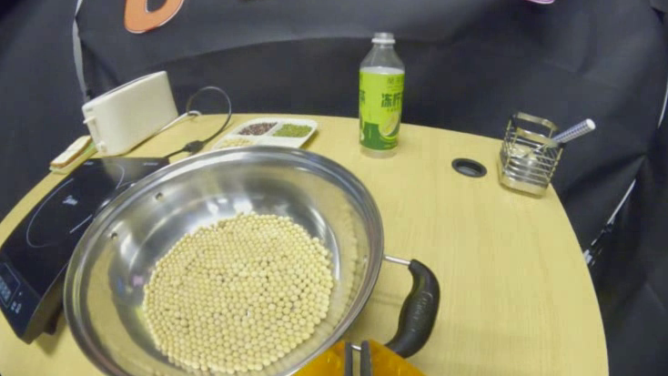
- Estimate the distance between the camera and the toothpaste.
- I don't see the toothpaste anywhere in the frame.
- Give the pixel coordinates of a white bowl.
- I don't see a white bowl.
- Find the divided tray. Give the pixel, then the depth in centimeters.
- [264, 131], 53 cm
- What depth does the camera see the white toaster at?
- 50 cm.
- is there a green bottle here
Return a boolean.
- true
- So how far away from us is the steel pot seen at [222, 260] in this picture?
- It's about 25 cm away.
